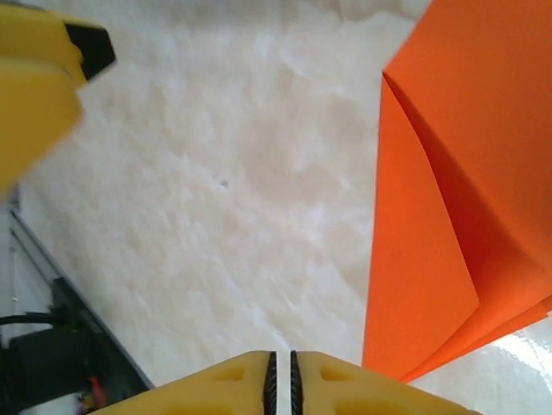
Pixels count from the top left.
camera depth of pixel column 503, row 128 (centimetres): 13.8
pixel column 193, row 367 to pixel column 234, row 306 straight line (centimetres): 7.1
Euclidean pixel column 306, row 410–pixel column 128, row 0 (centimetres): 32.9
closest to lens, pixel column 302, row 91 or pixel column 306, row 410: pixel column 306, row 410
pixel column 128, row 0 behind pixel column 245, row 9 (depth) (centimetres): 9.5
